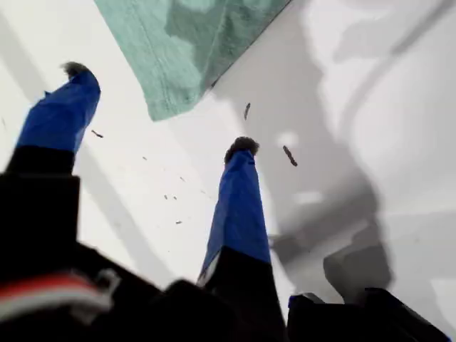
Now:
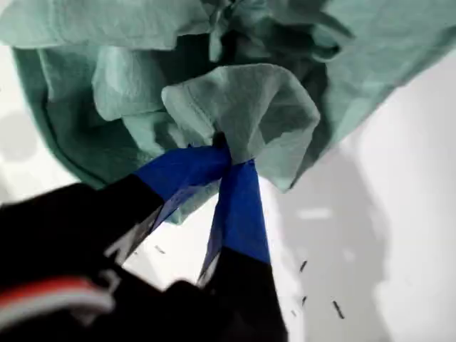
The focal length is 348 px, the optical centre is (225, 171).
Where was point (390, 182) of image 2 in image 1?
out of view
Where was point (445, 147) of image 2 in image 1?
out of view
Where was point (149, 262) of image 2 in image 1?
[92, 144]
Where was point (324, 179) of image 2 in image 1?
out of view
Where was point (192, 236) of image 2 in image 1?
[129, 94]
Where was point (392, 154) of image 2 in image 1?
out of view
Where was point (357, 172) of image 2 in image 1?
out of view
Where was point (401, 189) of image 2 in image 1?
out of view
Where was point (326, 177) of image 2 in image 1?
out of view
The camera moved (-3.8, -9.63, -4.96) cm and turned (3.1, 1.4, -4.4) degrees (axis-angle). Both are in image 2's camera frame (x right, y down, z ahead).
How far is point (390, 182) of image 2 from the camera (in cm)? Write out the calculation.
Same point in image 1: out of view, so can't triangulate
Depth ≈ 20.0 cm
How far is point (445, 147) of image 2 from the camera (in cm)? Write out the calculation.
Same point in image 1: out of view, so can't triangulate
Depth ≈ 18.0 cm
